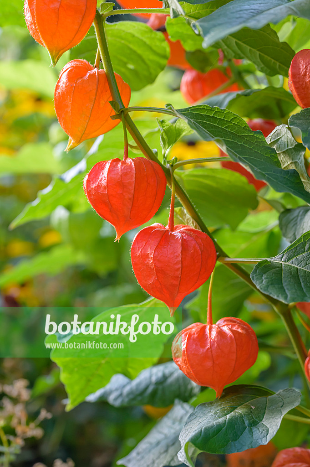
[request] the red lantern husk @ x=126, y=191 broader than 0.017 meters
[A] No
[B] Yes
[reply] B
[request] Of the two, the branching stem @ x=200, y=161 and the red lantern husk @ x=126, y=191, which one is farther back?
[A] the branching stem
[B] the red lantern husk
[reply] A
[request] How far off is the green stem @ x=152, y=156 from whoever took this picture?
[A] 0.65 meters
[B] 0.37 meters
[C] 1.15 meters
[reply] B
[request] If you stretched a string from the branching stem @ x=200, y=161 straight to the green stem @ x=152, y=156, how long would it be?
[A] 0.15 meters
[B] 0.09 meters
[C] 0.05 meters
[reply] C
